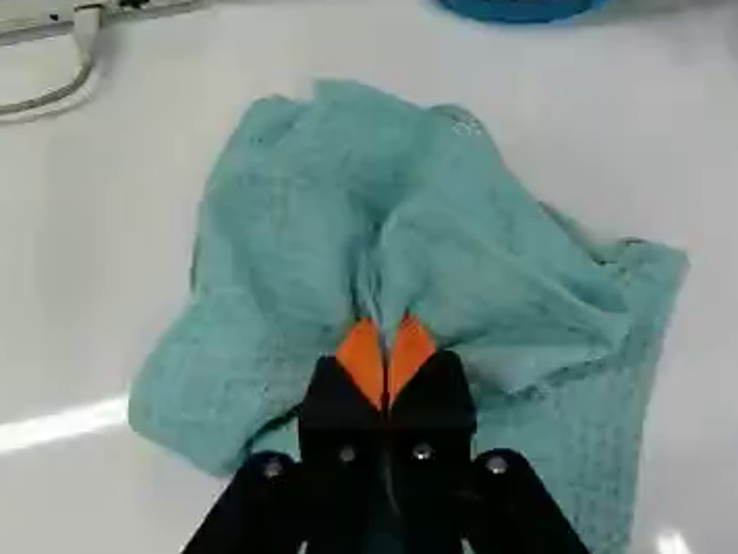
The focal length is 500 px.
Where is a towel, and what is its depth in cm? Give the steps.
Location: (357, 202)
Edge pixels: (195, 253), (652, 373)
Span in pixels = √((652 − 195)² + (373 − 253)²) = 472 px
Real span ≈ 18.4 cm
Distance from the camera = focal length × real span / span in pixels = 500 × 18.4 / 472 = 19.5 cm
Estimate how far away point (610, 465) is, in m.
0.180
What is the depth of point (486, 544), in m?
0.123
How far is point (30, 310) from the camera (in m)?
0.217
